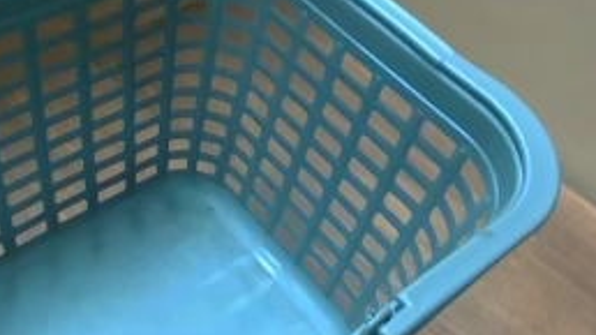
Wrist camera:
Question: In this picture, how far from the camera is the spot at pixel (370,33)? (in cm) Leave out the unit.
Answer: 46.7

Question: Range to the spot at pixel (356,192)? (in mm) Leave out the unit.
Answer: 550

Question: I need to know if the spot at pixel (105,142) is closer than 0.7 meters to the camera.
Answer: Yes.

